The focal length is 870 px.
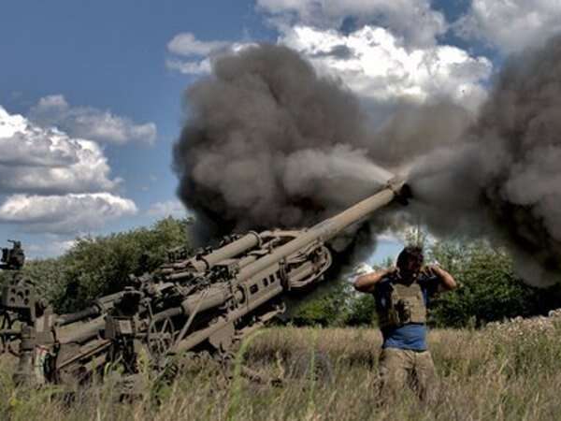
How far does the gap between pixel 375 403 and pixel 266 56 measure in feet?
37.2

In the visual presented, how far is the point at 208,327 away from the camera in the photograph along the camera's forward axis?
34.5 ft

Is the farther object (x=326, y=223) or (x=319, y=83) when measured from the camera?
(x=319, y=83)

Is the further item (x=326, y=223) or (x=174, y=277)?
(x=326, y=223)

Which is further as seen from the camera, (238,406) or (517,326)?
(517,326)

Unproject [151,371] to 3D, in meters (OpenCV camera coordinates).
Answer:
(-1.04, 1.30, 7.01)

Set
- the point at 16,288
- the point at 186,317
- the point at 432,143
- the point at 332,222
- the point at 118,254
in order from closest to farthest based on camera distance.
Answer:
1. the point at 16,288
2. the point at 186,317
3. the point at 332,222
4. the point at 432,143
5. the point at 118,254

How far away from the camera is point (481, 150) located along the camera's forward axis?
42.7 feet

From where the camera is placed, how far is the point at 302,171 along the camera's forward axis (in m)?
14.9

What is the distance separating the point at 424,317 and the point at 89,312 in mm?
3965

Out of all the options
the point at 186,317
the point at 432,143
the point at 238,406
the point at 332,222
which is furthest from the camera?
the point at 432,143

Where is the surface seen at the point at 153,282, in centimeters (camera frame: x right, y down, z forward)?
(-148, 83, 1013)

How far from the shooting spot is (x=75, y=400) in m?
5.27

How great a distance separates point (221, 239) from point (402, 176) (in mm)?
3740

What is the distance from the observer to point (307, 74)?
16.4 meters

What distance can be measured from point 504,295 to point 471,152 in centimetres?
2919

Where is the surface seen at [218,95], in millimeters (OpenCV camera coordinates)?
(-1127, -2078, 15727)

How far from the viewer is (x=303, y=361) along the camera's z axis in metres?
11.5

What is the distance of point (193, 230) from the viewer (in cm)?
1634

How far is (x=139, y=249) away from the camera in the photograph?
190ft

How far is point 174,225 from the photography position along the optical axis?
5552 cm

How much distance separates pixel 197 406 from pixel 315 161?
9773 mm

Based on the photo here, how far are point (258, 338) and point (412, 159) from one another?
4.52m
